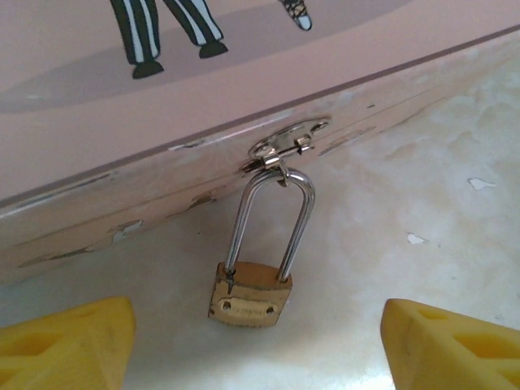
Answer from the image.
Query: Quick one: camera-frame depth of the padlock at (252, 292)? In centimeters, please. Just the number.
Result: 12.1
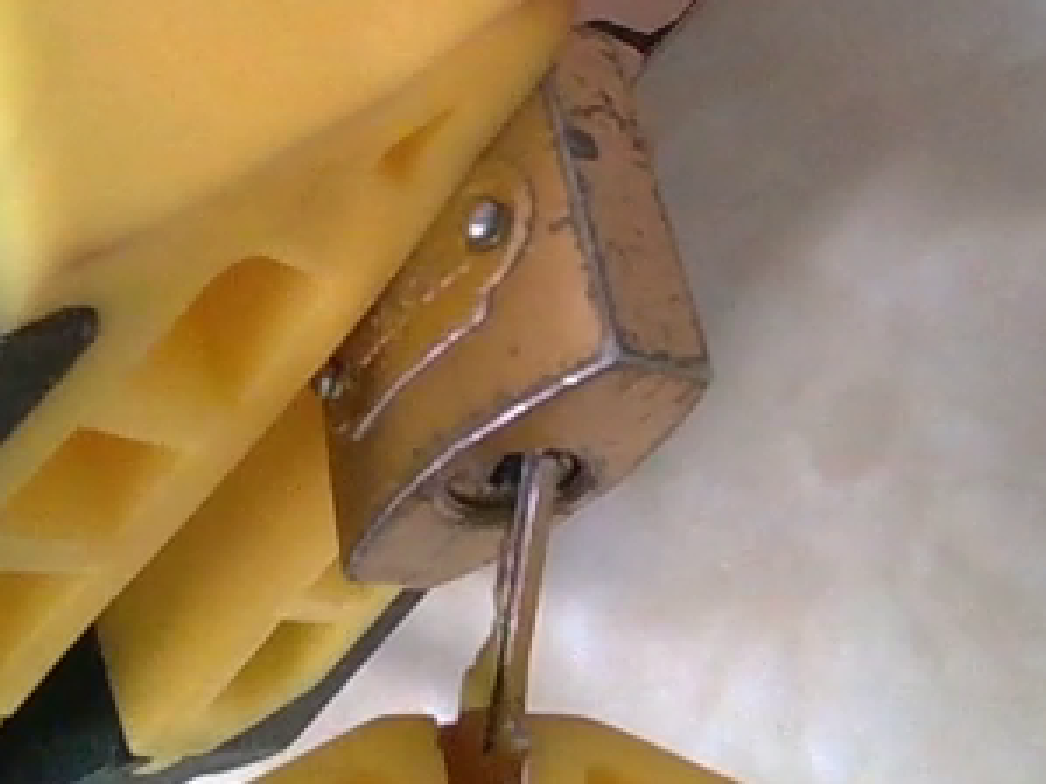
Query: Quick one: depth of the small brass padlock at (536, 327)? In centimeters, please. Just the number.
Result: 8.2
